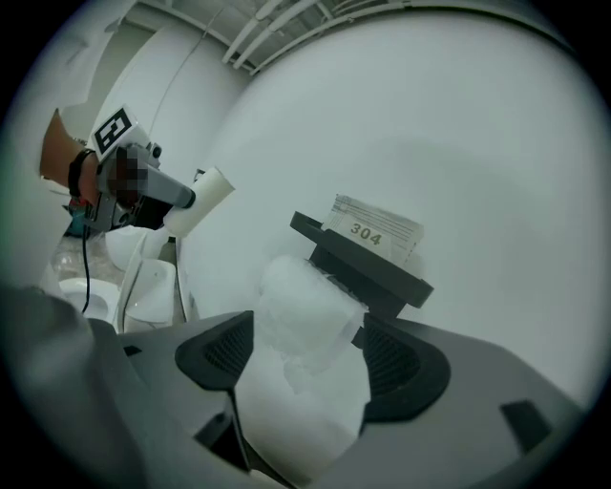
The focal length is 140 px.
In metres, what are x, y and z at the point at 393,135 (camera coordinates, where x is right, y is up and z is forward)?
(0.153, 0.189, 0.198)

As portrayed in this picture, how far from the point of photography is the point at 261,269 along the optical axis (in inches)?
13.56

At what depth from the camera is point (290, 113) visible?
1.333ft

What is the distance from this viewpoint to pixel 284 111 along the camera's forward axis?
0.434 metres

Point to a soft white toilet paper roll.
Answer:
(307, 335)

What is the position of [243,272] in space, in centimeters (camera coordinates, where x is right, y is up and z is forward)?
(-18.2, -8.8, 39.1)

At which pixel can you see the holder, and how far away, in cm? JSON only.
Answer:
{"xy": [368, 268], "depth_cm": 11.5}

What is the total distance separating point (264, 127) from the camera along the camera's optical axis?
50.0 cm

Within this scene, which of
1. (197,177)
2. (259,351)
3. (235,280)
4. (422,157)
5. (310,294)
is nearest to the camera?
(310,294)

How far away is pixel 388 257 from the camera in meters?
0.130

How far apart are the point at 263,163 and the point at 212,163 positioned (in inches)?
33.99

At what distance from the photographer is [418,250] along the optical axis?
162 mm

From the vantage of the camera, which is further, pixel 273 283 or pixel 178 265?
pixel 178 265

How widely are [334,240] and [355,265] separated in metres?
0.032

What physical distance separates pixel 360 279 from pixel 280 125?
1.792ft

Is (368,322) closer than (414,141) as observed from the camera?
Yes

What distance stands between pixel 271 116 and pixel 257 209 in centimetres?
44.7

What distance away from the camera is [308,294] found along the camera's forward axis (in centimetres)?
13.5

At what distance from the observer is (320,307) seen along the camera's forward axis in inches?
4.96
